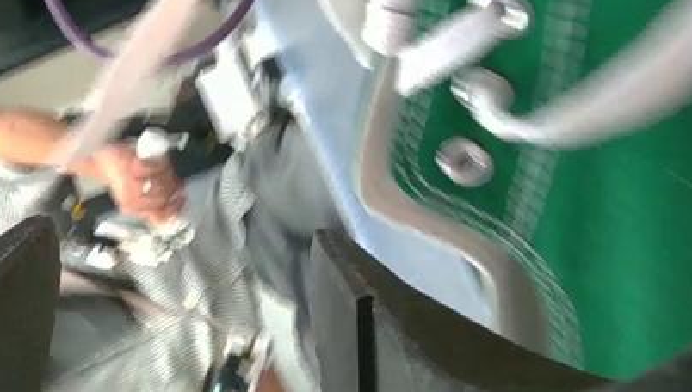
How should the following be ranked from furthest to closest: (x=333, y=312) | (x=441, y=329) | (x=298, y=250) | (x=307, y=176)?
(x=298, y=250) → (x=307, y=176) → (x=333, y=312) → (x=441, y=329)

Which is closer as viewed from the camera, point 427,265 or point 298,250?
point 427,265

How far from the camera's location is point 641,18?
0.132m

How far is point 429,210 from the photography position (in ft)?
0.626

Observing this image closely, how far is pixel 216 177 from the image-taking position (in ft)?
4.025

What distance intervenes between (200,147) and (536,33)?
1096 millimetres

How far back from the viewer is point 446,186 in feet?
0.604

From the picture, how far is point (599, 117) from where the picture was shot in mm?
143

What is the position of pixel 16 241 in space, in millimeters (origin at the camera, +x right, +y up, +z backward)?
(-58, -8, -122)

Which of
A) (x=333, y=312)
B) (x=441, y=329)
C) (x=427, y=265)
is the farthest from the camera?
(x=427, y=265)

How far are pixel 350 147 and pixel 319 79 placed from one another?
63 millimetres

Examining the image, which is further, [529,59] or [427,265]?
[427,265]

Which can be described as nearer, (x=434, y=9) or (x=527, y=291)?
(x=434, y=9)

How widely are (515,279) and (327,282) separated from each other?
9.3cm

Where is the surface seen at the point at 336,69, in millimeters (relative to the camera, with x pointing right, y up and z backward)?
(-8, 93, -543)

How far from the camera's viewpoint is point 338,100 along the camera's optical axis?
1.959 feet

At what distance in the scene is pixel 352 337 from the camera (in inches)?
4.00

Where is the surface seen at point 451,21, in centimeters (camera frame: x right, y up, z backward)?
(2.1, 3.5, -15.2)

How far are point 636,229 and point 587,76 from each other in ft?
0.132

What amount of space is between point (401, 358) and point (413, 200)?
10.9 centimetres

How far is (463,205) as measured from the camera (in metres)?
0.188

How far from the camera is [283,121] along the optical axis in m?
1.026

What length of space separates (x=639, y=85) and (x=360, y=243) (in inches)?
26.45
